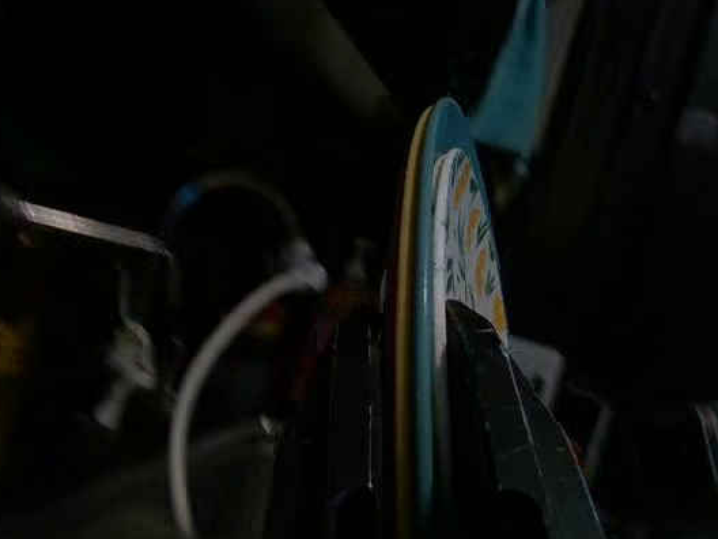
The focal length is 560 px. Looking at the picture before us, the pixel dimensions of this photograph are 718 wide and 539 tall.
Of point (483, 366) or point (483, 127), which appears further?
point (483, 127)

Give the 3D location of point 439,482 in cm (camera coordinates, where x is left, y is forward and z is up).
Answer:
(-1.1, 7.6, -2.9)

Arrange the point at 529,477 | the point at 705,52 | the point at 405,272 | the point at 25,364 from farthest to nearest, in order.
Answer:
1. the point at 705,52
2. the point at 25,364
3. the point at 405,272
4. the point at 529,477

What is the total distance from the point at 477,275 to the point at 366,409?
5.01 inches

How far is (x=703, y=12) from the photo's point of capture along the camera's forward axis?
38.08 inches

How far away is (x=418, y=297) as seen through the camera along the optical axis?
0.286 ft

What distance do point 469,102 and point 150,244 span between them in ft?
1.147

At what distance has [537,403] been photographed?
0.252ft

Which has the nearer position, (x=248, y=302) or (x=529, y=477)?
(x=529, y=477)

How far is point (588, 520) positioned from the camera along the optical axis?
0.063 meters

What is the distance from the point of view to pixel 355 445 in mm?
71

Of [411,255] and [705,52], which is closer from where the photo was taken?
[411,255]

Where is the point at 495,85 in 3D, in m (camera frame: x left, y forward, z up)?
(-0.135, 0.531, 0.182)

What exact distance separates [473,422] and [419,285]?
0.023 m

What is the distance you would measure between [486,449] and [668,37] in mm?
1161

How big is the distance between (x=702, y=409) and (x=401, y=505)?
10.27 inches

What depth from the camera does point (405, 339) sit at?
0.273 feet

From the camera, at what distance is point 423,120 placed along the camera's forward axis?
116 mm

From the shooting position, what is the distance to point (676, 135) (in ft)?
3.317

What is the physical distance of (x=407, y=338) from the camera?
0.274ft

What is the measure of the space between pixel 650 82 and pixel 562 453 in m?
1.129

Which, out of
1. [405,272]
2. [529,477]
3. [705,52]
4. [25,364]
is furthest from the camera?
[705,52]

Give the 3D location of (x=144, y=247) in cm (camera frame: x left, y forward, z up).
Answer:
(21.2, 55.2, 2.3)
